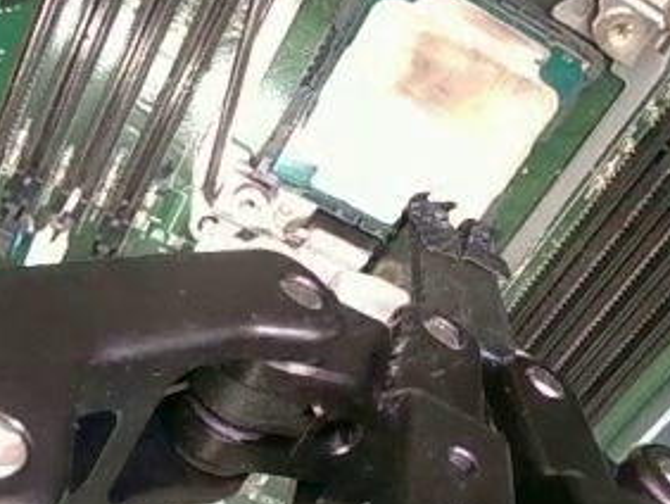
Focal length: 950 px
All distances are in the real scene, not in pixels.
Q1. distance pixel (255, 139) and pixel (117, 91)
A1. roughly 1 in

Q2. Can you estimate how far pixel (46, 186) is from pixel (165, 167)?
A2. About 1 in.

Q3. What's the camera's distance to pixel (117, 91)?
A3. Roughly 8 in from the viewpoint.

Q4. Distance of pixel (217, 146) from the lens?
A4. Close to 8 in.

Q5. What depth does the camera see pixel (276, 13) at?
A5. Roughly 8 in.

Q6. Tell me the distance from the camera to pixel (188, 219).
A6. 8 in.

